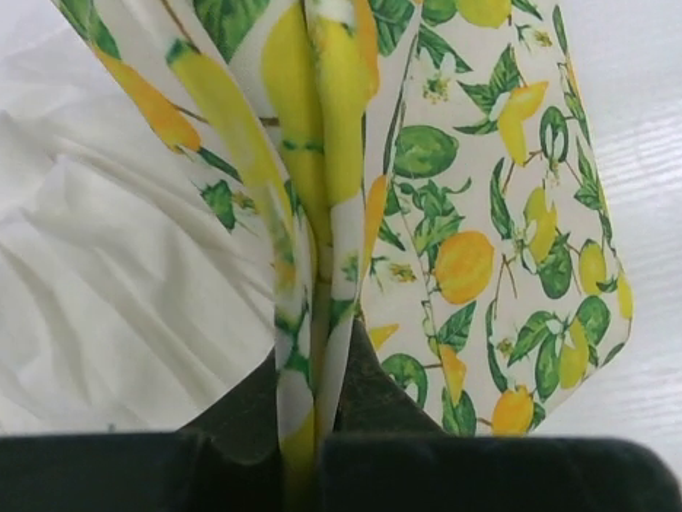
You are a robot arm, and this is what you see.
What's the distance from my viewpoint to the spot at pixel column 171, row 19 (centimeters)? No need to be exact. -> Around 7 centimeters
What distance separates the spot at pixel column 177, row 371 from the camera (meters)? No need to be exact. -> Around 0.23 meters
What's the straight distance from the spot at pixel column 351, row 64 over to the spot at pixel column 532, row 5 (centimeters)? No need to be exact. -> Around 17 centimeters
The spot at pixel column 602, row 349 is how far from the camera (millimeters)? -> Around 215 millimeters
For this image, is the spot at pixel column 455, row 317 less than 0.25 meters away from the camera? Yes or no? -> Yes
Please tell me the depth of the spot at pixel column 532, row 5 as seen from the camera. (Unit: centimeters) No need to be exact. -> Around 21 centimeters
